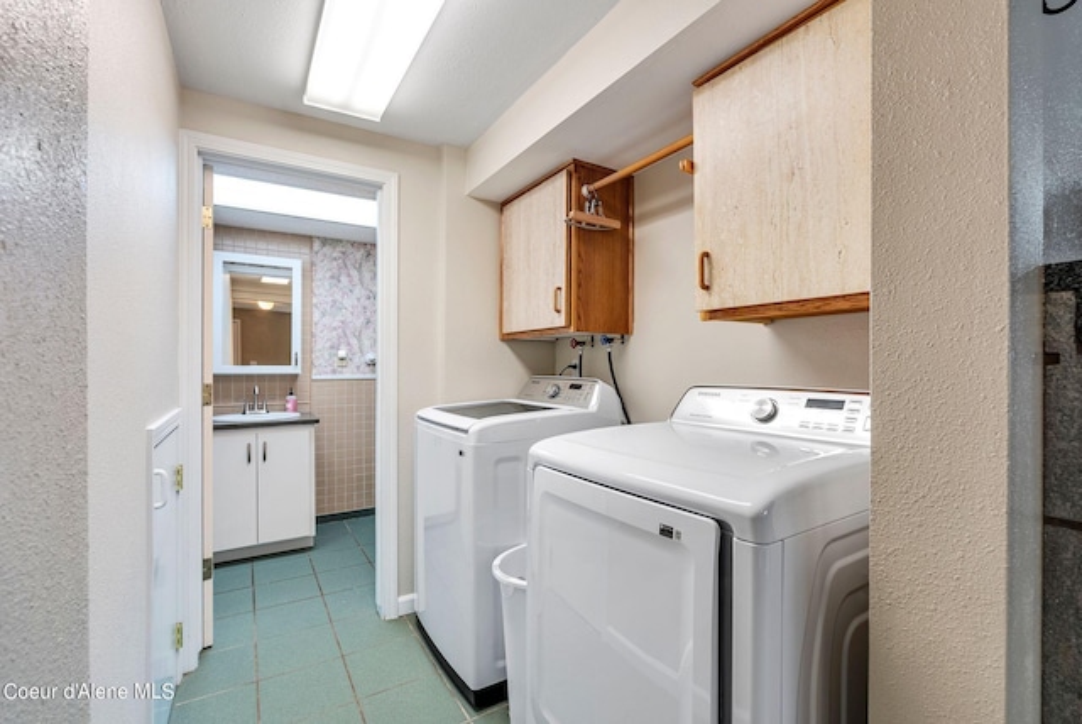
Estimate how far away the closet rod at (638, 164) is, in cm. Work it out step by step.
Edges: (581, 193), (693, 139)
Real size ≈ 43.9 cm
Size in pixels = sqrt((693 - 581)^2 + (193 - 139)^2) = 124 px
Focal length ≈ 470 px
Distance from the camera = focal length * real size / size in pixels = 470 * 43.9 / 124 = 166.4 cm
